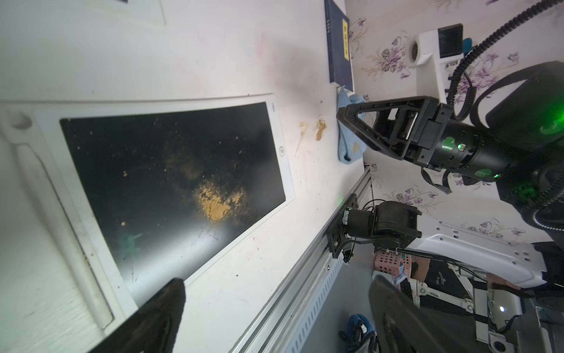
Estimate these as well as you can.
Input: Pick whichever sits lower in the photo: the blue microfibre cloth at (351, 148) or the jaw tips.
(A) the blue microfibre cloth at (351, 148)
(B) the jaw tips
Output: (B)
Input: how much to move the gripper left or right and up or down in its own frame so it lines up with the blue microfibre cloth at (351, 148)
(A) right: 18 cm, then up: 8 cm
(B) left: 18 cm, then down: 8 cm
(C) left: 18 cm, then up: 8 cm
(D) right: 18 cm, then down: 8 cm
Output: (D)
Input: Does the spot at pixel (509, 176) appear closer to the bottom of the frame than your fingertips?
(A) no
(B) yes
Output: (A)
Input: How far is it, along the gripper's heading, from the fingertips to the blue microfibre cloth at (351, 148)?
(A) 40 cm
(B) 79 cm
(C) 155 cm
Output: (A)
